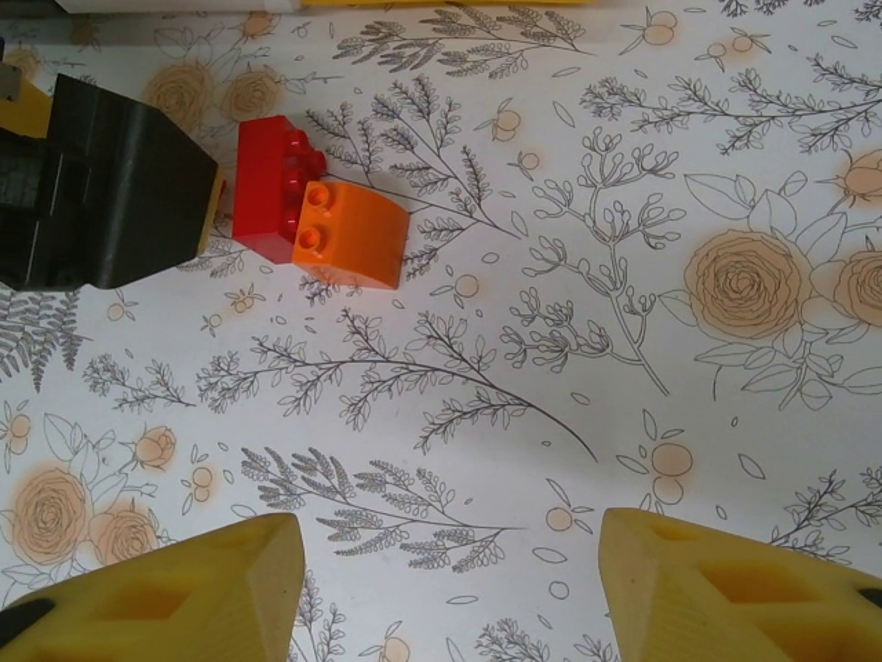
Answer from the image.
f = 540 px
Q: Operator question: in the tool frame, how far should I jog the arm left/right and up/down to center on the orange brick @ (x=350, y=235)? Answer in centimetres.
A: 3.4 left, then 2.2 up
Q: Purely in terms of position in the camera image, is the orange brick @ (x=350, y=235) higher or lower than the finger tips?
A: higher
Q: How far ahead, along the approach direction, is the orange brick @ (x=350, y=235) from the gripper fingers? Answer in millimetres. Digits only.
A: 117
